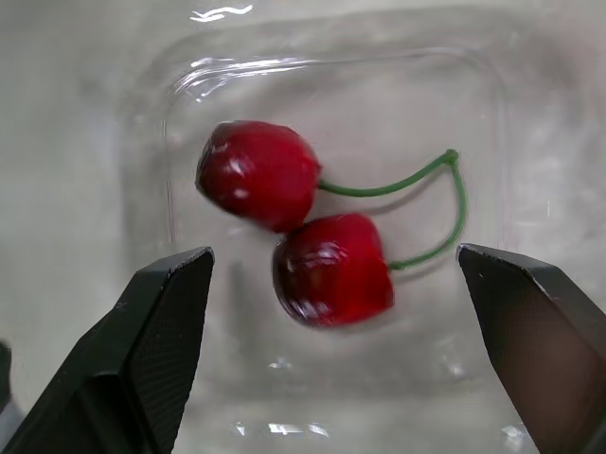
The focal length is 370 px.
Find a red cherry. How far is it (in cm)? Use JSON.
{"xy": [258, 167], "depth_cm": 8.9}
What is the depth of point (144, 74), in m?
0.112
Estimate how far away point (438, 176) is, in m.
0.108
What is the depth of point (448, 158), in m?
0.108
